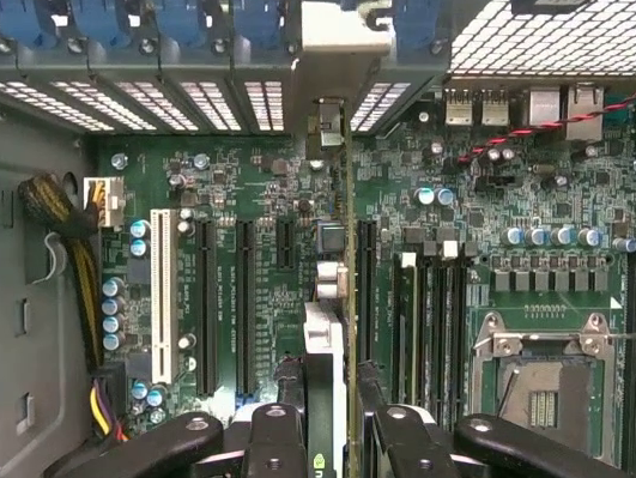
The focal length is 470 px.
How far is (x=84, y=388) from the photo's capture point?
0.231 metres

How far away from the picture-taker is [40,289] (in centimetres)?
19.3

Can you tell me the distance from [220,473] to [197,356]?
15.2 cm

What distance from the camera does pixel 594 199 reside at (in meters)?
0.250

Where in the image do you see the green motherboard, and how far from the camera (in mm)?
(217,181), 238 mm

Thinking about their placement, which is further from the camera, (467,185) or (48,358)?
(467,185)

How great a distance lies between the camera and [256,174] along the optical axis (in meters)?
0.240

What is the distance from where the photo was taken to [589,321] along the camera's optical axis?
0.823 feet

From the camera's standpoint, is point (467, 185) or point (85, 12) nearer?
point (85, 12)

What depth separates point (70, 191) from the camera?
0.717 feet

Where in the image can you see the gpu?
(331, 336)

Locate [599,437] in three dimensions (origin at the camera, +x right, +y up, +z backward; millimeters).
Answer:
(149, -106, -255)

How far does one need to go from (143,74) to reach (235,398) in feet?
0.551

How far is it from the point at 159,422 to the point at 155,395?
1.7 centimetres

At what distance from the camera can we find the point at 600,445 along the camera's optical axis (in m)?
0.255

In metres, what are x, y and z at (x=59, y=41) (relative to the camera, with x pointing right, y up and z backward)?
(-0.072, 0.055, -0.126)

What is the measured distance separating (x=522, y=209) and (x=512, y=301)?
0.159ft

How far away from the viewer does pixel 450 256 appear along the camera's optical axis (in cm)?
22.9

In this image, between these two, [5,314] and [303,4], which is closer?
[303,4]
